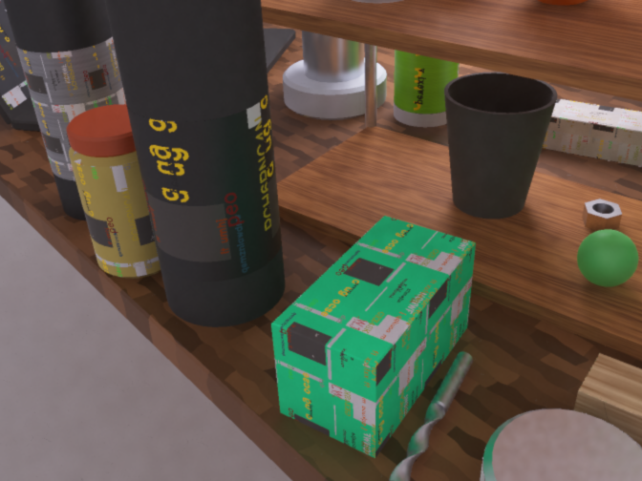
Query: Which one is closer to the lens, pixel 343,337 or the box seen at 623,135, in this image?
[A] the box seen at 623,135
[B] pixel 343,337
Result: B
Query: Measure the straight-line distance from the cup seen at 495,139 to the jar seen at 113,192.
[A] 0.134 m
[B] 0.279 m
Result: B
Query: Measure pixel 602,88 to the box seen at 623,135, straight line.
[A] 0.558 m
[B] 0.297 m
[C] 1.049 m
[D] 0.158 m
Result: B
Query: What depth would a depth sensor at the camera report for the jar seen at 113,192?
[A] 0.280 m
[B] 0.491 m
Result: B
